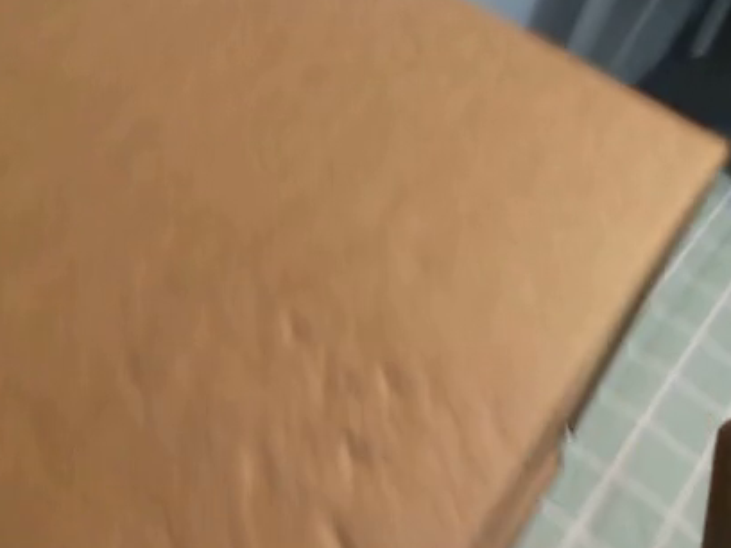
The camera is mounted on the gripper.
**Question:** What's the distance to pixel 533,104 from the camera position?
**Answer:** 0.308 metres

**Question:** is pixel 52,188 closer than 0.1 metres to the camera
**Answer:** no

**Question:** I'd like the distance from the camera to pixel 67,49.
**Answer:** 0.286 metres

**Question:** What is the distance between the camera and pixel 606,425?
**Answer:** 0.620 metres

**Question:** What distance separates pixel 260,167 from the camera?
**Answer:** 0.269 metres

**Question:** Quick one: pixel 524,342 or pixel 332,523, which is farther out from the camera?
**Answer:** pixel 524,342

